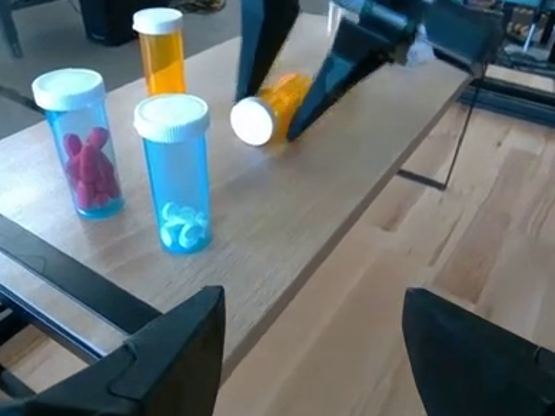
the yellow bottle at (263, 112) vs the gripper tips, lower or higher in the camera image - Higher.
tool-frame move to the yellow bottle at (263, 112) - Left 20 mm; up 29 mm; forward 164 mm.
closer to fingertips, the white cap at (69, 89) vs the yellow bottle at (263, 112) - The white cap.
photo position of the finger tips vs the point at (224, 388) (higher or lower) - Higher.
